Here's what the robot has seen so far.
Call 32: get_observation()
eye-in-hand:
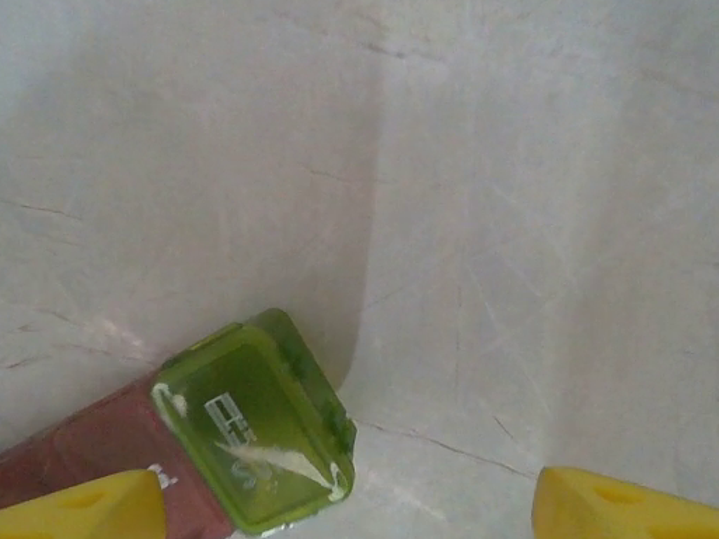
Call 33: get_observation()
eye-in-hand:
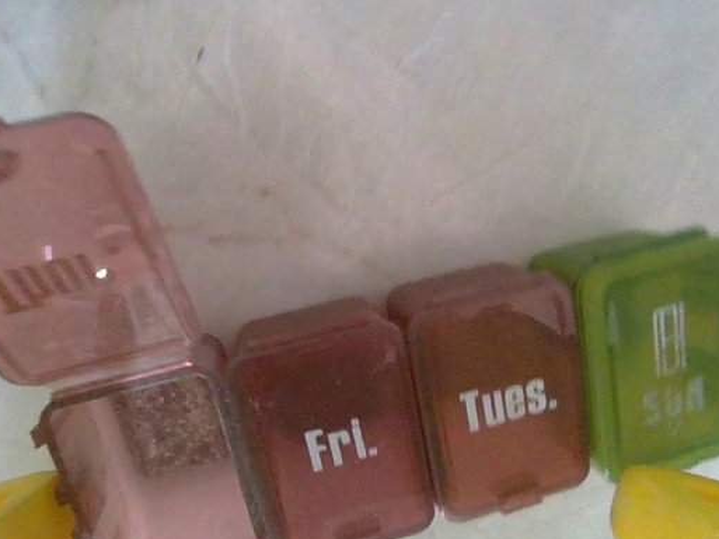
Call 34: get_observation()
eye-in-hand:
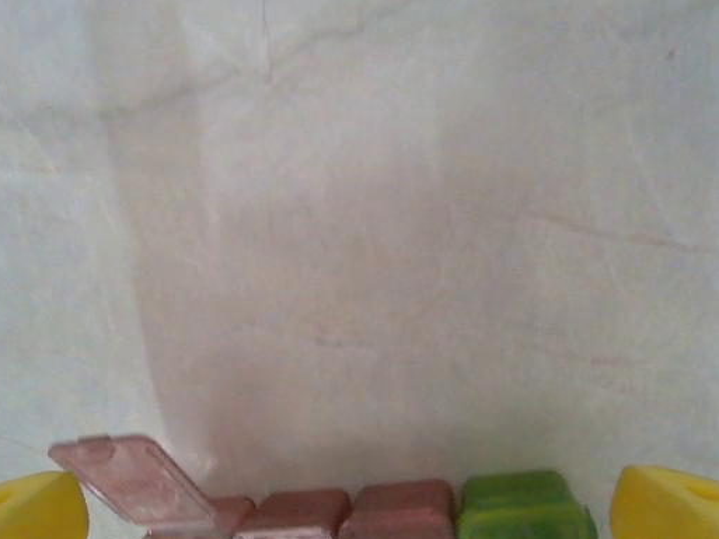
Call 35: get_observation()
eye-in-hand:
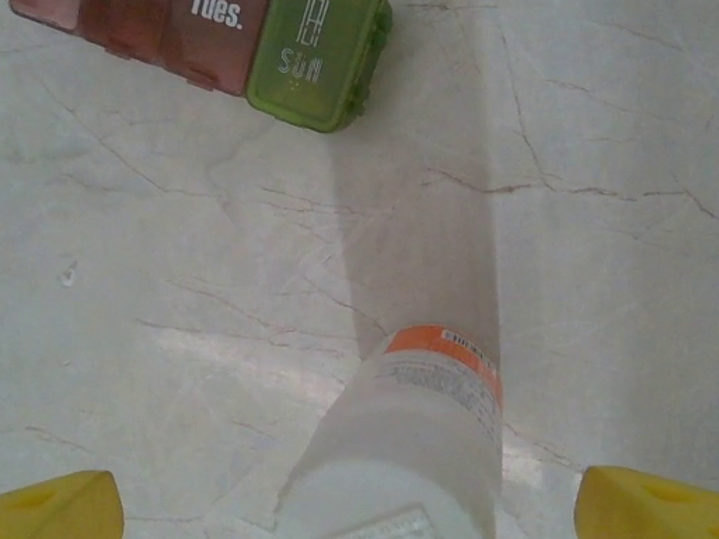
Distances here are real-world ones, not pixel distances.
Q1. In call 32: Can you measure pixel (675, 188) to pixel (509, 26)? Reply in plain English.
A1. 0.046 m

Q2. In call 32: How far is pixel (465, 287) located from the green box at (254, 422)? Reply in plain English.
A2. I get 0.053 m.

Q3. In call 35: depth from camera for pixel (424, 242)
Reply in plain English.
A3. That's 0.168 m.

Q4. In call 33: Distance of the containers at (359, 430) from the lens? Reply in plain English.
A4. Roughly 0.086 m from the viewpoint.

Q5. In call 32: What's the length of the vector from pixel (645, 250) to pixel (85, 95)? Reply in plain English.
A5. About 0.125 m, straight-line.

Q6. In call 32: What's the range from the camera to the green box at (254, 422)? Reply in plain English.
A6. Roughly 0.106 m from the viewpoint.

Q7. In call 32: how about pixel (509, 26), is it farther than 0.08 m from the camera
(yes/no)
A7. Yes

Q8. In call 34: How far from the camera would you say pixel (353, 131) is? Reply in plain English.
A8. 0.142 m from the camera.

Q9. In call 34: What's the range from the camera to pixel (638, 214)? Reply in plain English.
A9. I'd say 0.132 m.

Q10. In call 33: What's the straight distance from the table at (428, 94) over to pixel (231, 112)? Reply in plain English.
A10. Straight line: 0.035 m.

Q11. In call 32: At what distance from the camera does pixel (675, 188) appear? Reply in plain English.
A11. That's 0.112 m.

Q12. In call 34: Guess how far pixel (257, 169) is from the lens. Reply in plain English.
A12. Pixel (257, 169) sits about 0.148 m away.

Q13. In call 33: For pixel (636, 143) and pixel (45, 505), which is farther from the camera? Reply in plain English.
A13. That's pixel (636, 143).

